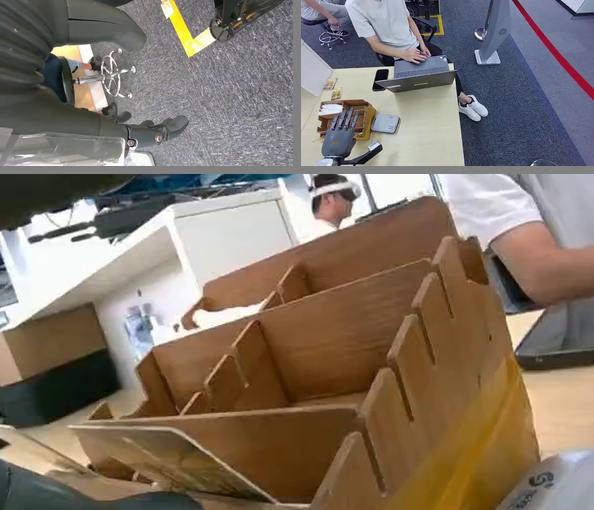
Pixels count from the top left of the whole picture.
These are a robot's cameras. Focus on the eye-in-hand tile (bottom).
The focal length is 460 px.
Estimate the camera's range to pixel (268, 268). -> 29.0 cm.
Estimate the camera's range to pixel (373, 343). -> 21.9 cm.
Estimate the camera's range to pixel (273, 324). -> 24.1 cm.
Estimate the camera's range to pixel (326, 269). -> 26.2 cm.
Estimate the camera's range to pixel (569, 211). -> 73.2 cm.
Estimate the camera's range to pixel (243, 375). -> 23.4 cm.
